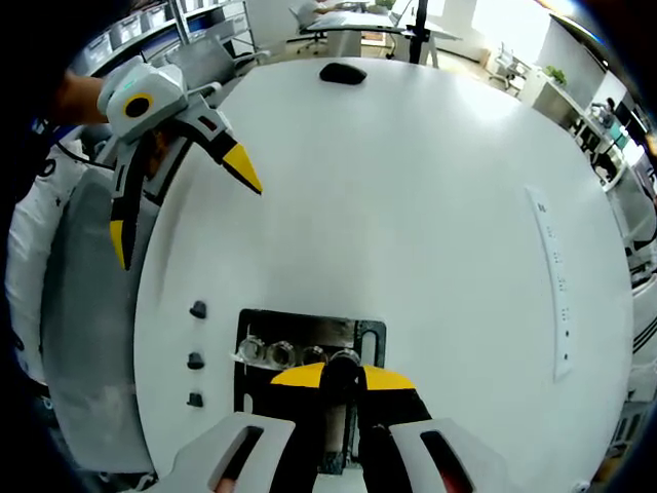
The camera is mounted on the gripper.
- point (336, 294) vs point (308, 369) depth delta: 101 mm
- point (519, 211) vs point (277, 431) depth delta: 180 mm
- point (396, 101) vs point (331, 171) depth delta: 56 mm
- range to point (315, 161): 247 mm
